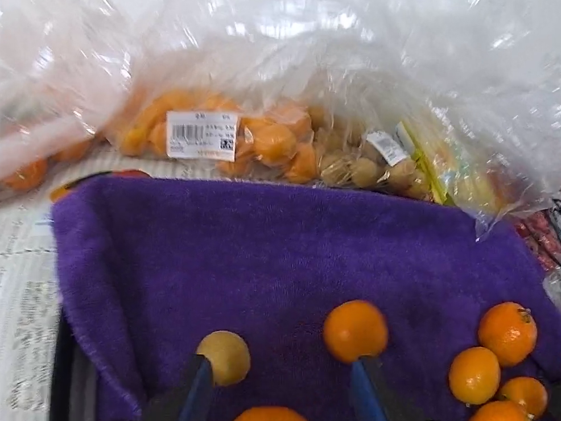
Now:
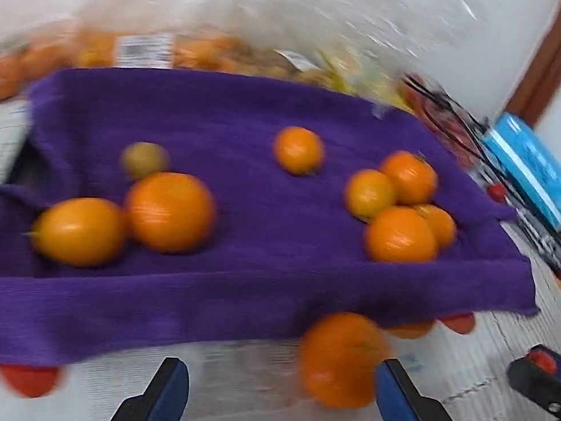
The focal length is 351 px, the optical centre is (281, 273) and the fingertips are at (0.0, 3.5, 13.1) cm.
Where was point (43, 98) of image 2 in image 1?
[75, 247]
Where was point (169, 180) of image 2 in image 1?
out of view
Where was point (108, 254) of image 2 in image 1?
out of view
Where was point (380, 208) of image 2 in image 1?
[486, 399]
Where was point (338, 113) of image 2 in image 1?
[433, 227]
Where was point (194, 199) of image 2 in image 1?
out of view
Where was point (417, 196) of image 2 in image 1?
[516, 357]
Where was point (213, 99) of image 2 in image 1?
[290, 221]
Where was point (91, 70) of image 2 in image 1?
[136, 182]
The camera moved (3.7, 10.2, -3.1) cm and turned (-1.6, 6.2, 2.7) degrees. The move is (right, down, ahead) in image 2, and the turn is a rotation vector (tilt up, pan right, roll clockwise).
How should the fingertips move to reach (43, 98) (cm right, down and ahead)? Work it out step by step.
Same point in image 1: (75, 247)
Lens distortion: too large to triangulate
Depth by eye ≈ 17.1 cm
Right of the camera ≈ -15.8 cm
Down from the camera ≈ -11.7 cm
From the fingertips = (right, down, depth) - fingertips = (-15.8, -11.7, 17.1) - (0.0, 3.5, 13.1) = (-15.8, -15.2, 4.0) cm
Between the fingers? no
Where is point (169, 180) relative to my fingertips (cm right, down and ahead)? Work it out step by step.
Same point in image 1: out of view, so can't triangulate
Depth by eye ≈ 15.7 cm
Right of the camera ≈ -5.3 cm
Down from the camera ≈ -4.5 cm
From the fingertips = (right, down, depth) - fingertips = (-5.3, -4.5, 15.7) - (0.0, 3.5, 13.1) = (-5.3, -8.0, 2.6) cm
Between the fingers? no
